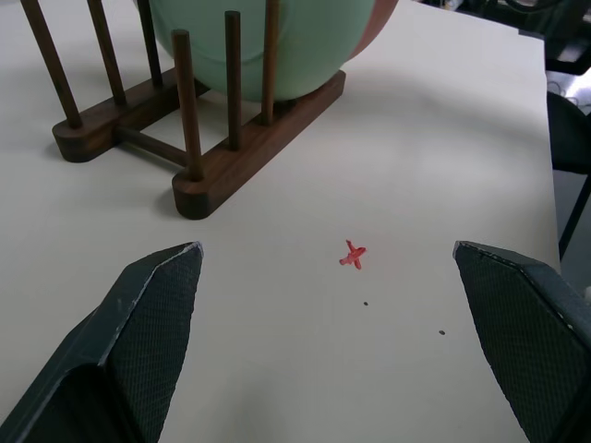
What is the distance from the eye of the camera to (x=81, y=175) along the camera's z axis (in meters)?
0.220

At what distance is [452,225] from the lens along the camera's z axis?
8.76 inches

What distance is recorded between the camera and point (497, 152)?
29.2cm

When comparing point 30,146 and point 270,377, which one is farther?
point 30,146

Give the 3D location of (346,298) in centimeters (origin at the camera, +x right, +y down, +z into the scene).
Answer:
(2.4, 3.7, 17.7)

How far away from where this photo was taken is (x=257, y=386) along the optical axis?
0.138 metres

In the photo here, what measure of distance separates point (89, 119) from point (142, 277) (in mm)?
208

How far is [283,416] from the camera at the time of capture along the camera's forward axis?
13.2cm

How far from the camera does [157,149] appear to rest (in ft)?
0.753

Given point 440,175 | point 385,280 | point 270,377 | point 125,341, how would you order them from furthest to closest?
point 440,175, point 385,280, point 270,377, point 125,341

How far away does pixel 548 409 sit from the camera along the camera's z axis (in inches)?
2.54

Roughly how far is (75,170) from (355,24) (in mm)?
195

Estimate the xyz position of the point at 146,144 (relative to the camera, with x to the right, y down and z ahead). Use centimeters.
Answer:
(-9.6, -5.0, 23.1)

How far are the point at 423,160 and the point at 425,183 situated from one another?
2.9 cm

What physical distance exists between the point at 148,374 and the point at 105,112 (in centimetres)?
22.7

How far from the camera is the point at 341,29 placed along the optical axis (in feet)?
0.717

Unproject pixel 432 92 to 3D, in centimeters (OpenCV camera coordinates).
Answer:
(13.4, -12.8, 35.6)

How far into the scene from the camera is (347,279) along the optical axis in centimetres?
18.6

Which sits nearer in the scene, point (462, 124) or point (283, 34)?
point (283, 34)

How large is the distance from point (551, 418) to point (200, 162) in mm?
176

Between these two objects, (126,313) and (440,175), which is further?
(440,175)

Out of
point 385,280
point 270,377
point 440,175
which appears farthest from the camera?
point 440,175

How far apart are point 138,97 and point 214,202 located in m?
0.118
